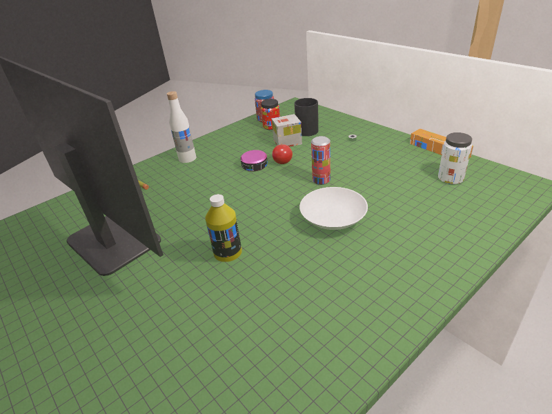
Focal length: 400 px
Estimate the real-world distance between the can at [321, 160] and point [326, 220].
18.8 cm
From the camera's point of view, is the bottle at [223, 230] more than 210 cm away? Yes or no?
no
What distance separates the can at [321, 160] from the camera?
111.1 cm
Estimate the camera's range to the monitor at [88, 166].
85.0 cm
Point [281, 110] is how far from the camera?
163.1 cm
